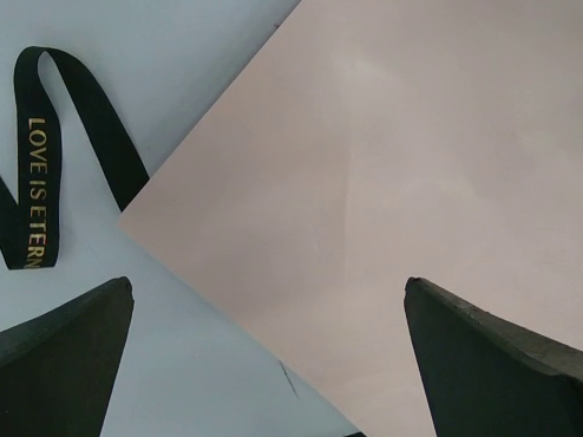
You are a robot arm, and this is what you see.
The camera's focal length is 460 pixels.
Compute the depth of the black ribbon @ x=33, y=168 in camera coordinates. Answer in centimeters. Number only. 27.6
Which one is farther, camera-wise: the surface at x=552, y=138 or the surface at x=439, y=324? surface at x=552, y=138
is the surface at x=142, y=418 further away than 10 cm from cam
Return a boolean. True
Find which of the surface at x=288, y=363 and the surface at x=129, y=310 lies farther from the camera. surface at x=288, y=363
